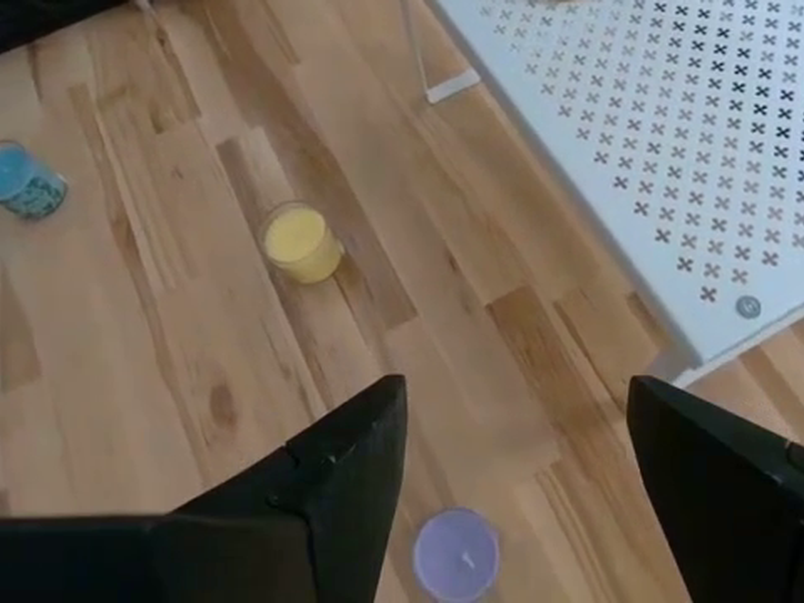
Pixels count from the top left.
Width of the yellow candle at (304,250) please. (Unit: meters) 0.06 meters
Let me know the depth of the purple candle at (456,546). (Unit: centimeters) 31 centimeters
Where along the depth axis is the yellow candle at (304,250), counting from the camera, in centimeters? 38 centimeters
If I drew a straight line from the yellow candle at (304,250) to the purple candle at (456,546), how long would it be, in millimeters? 219 millimeters
